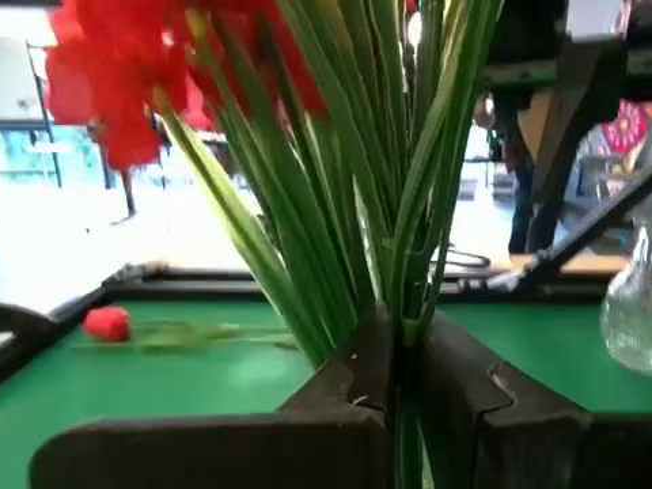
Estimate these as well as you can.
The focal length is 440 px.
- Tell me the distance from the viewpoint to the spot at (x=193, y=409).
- 0.354 meters.
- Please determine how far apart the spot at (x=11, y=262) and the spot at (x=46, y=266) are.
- 0.296 meters.
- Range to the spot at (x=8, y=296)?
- 2.704 meters.
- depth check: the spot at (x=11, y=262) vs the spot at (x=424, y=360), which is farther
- The spot at (x=11, y=262).
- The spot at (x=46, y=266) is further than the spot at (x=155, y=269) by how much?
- 2.554 meters.
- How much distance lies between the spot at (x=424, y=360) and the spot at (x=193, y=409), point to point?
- 0.317 meters.
